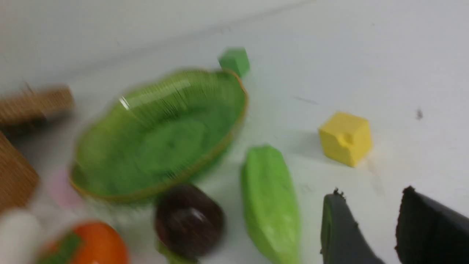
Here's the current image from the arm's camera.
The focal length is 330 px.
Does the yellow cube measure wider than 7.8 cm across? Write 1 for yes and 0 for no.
0
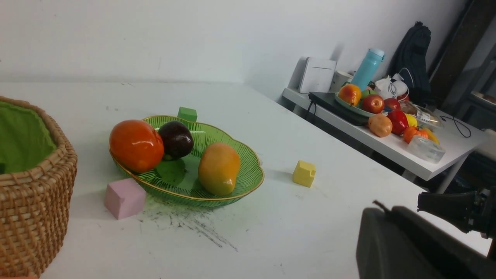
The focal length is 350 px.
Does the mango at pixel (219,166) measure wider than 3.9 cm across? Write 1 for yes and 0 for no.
1
